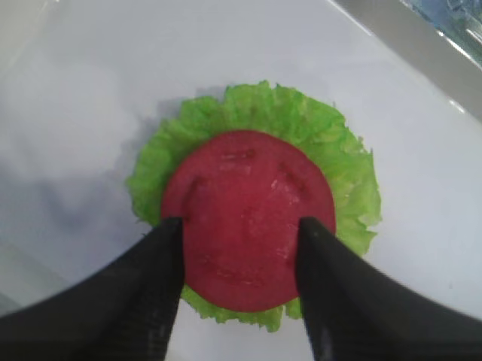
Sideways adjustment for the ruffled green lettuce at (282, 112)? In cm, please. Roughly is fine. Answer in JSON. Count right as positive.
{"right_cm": 2}
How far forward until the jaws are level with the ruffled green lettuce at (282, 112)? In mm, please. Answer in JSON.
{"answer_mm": 70}
